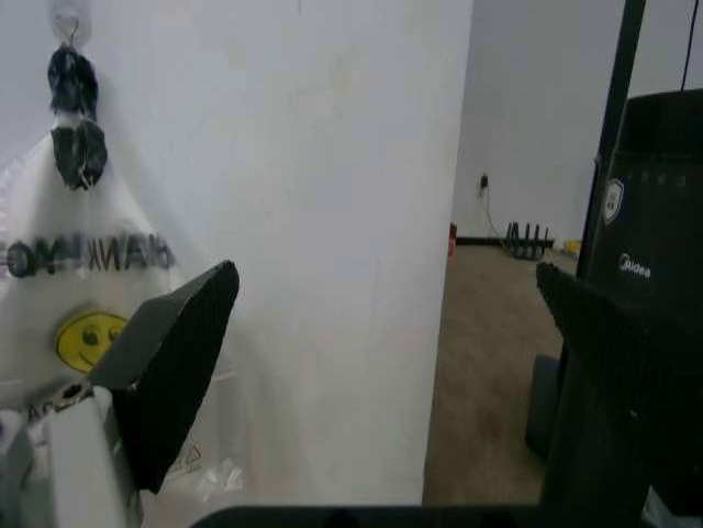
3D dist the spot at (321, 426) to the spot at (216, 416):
17.7 cm.
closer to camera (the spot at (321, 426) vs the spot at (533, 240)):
The spot at (321, 426).
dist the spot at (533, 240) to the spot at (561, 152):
54.1 cm.
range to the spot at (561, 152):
271.2 cm.
